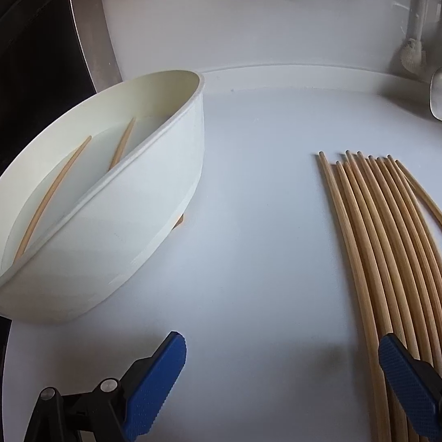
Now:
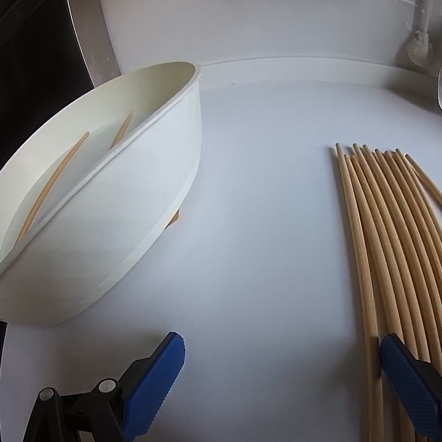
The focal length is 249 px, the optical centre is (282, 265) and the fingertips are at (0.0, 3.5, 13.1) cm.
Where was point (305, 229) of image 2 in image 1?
[301, 233]
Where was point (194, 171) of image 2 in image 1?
[198, 177]
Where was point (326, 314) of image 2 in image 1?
[324, 314]
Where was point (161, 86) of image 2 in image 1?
[164, 93]
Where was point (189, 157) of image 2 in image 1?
[194, 164]
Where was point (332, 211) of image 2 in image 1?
[327, 216]
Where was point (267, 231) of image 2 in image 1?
[266, 235]
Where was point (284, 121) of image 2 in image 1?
[281, 128]
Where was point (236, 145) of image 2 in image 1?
[236, 151]
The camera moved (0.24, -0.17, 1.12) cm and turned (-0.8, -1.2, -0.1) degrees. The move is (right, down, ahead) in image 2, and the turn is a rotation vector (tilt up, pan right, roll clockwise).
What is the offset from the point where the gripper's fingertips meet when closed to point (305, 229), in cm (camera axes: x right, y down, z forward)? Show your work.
Same point in image 1: (301, 233)
Lens distortion: small
Without the rotation = (301, 233) rotated by (0.8, 1.2, 0.1) degrees = (306, 229)
Disparity in x = 306 - 305 = 1 px, too small to triangulate
Estimated depth ≈ 15.4 cm
Right of the camera = (x - centre x) × depth / focal length = (305 - 282) × 15.4 / 249 = 1.4 cm
Down from the camera = (y - centre y) × depth / focal length = (229 - 265) × 15.4 / 249 = -2.2 cm
Offset = (right, down, depth) - fingertips = (1.4, -2.2, 15.4) - (0.0, 3.5, 13.1) = (1.4, -5.7, 2.3) cm
Between the fingers? no
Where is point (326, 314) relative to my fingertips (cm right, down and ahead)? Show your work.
Same point in image 1: (324, 314)
Lens distortion: small
Without the rotation = (324, 314) rotated by (0.8, 1.2, 0.1) degrees = (329, 311)
Disparity in x = 329 - 326 = 3 px, too small to triangulate
Estimated depth ≈ 12.6 cm
Right of the camera = (x - centre x) × depth / focal length = (326 - 282) × 12.6 / 249 = 2.2 cm
Down from the camera = (y - centre y) × depth / focal length = (314 - 265) × 12.6 / 249 = 2.5 cm
Offset = (right, down, depth) - fingertips = (2.2, 2.5, 12.6) - (0.0, 3.5, 13.1) = (2.2, -1.0, -0.5) cm
Between the fingers? maybe
